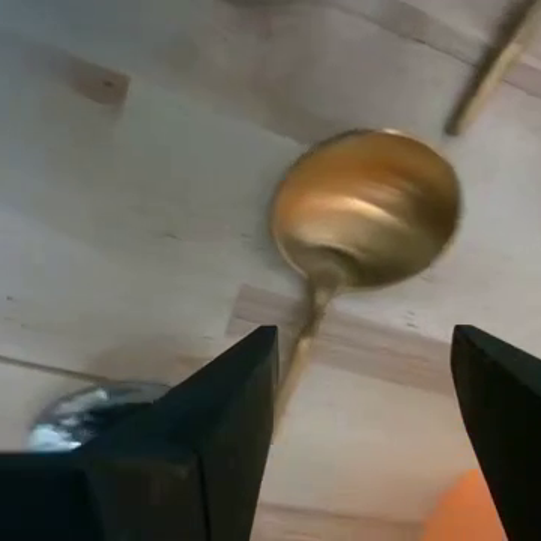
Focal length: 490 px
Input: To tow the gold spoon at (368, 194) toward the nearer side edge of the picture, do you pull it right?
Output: yes
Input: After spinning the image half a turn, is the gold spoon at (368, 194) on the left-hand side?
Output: yes
